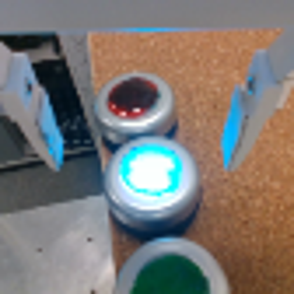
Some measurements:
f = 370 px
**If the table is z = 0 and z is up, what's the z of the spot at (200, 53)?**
about 0.0 cm

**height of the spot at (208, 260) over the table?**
about 3.5 cm

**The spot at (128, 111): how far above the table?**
about 4.0 cm

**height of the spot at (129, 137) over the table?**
about 2.9 cm

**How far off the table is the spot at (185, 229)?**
about 0.0 cm

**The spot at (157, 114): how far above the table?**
about 3.7 cm

